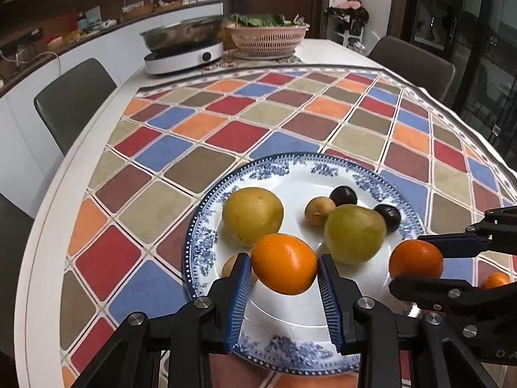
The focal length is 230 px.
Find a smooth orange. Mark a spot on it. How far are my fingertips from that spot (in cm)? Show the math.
Where the fingertips would meet: pixel (283, 261), depth ~ 13.1 cm
Smooth orange: pixel (283, 262), depth ~ 10.4 cm
Forward = object depth - fingertip depth = 10.4 - 13.1 = -2.7 cm
Right of the fingertips ~ 0.0 cm
Down from the fingertips ~ -0.7 cm
Distance = sqrt(forward**2 + right**2 + down**2) = sqrt((-2.7)**2 + 0.0**2 + (-0.7)**2) = 2.8 cm
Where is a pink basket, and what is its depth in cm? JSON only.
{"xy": [256, 41], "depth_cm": 49.9}
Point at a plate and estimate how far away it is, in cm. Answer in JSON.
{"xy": [283, 336], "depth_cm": 13.8}
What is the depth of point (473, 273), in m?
0.172
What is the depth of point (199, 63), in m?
0.502
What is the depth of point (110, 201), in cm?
22.1
